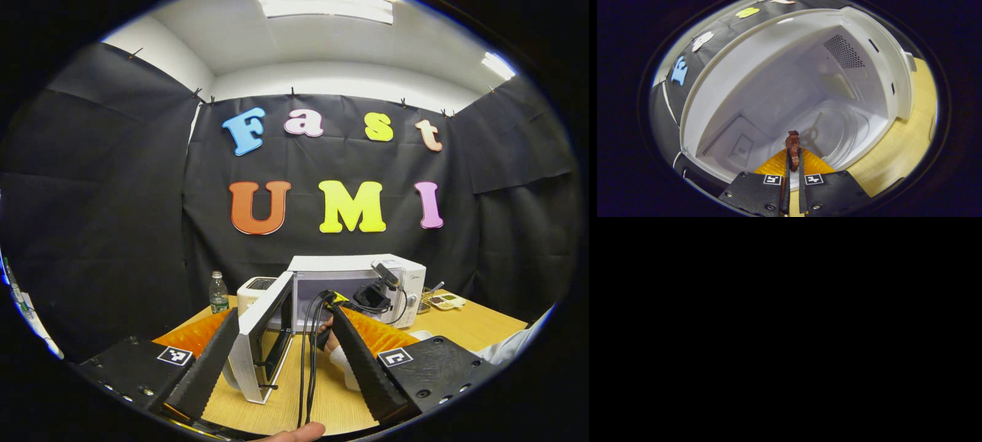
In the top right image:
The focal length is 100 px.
(1) Compare the spot at [833, 108] with the food located at [793, 145]: which one is closer to the camera? Format: JSON
Solution: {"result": "food located at [793, 145]"}
(2) The spot at [757, 172] or the spot at [751, 124], farther from camera? Format: JSON
Solution: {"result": "spot at [751, 124]"}
(3) How much is the distance from the food located at [793, 145] to the spot at [751, 124]? Report lengths in millimeters. Format: JSON
Solution: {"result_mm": 235}
(4) distance from camera to the spot at [819, 79]? Report lengths in millimeters. Format: JSON
Solution: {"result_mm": 253}
(5) For this image, determine the depth of the spot at [802, 179]. Report lengths in millimeters. Format: JSON
Solution: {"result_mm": 65}
(6) I want to know how far the spot at [771, 137] is from the camera. Report lengths in millimeters. Format: JSON
Solution: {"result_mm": 344}
(7) What is the distance between the spot at [802, 179] and the spot at [833, 108], measured point to point? Report lengths in millimeters. Format: JSON
Solution: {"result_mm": 221}
(8) Check whether the distance from the camera to the spot at [771, 137] is below 200 mm. Format: JSON
Solution: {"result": false}
